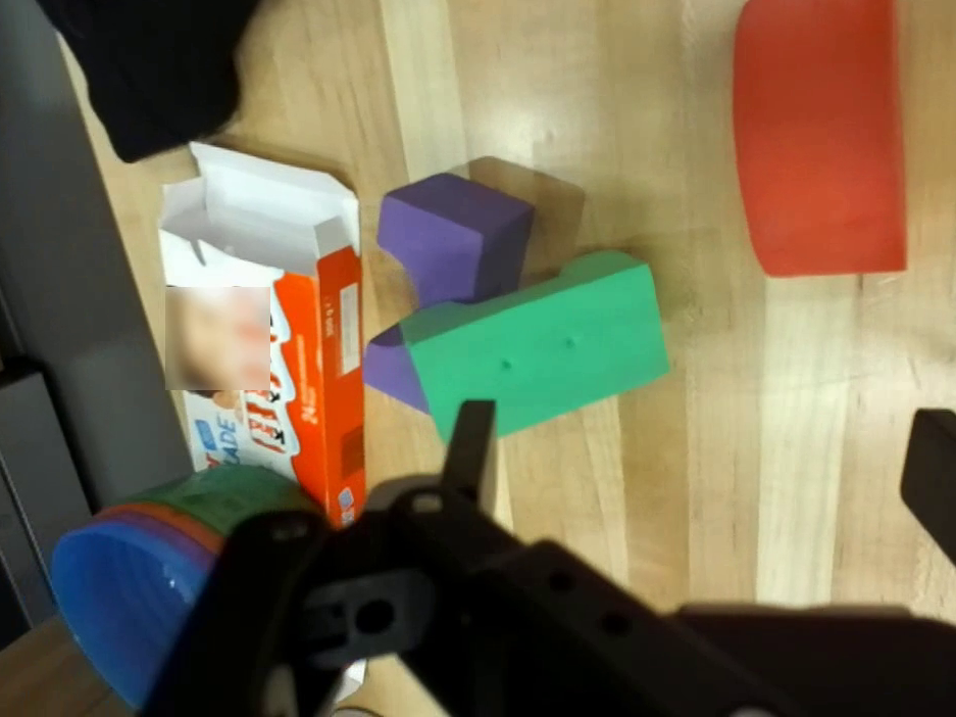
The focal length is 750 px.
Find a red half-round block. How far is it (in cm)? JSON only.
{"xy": [817, 135], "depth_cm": 17.8}
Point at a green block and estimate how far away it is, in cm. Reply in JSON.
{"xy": [545, 350], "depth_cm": 21.7}
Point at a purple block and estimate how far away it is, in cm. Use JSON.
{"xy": [453, 236], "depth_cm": 23.3}
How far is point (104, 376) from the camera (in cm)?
217.0
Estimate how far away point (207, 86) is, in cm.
28.4
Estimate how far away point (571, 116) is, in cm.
24.5
